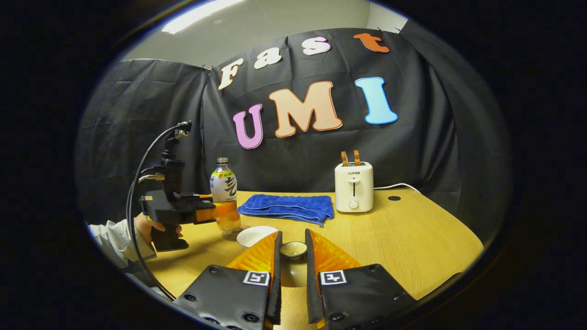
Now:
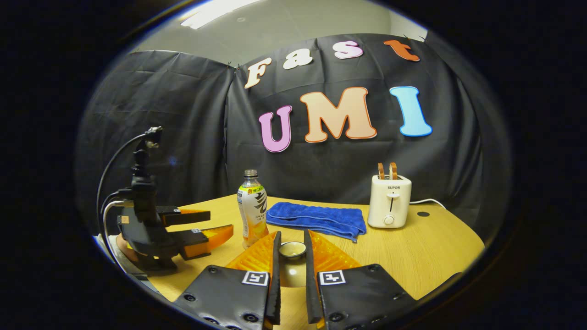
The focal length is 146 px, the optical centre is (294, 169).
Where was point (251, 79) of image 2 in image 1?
[224, 81]
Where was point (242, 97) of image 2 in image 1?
[217, 98]
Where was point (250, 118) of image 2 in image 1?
[225, 118]
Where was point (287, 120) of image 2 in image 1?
[258, 117]
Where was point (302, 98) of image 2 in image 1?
[271, 95]
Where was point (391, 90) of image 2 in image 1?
[357, 81]
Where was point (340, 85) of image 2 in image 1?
[307, 80]
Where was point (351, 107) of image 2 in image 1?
[317, 100]
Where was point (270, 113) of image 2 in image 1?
[243, 112]
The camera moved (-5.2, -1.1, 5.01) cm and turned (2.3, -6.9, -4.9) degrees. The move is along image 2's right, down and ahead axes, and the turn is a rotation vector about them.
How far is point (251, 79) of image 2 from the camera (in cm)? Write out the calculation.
In image 1: (224, 81)
Lens distortion: too large to triangulate
Depth by eye ~ 109.3 cm
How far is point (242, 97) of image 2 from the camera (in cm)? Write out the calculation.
In image 1: (217, 98)
Lens distortion: too large to triangulate
Depth by eye ~ 110.4 cm
